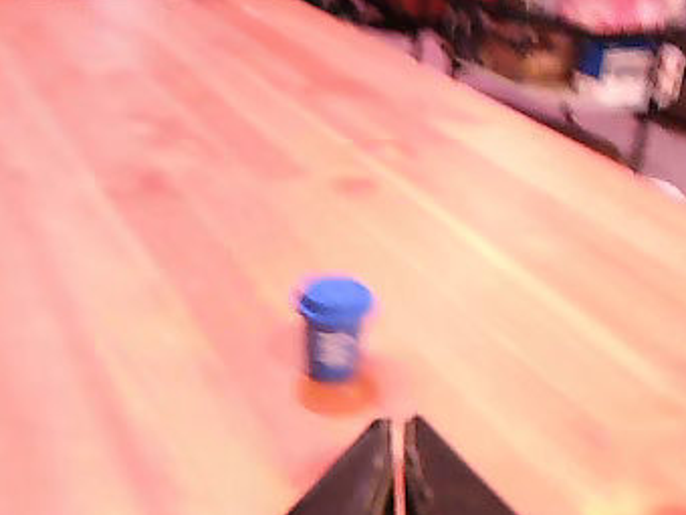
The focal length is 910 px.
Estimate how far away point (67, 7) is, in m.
0.983
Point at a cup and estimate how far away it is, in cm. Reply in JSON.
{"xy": [333, 301], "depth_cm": 39.7}
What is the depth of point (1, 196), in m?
0.558
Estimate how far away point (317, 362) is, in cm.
40.9
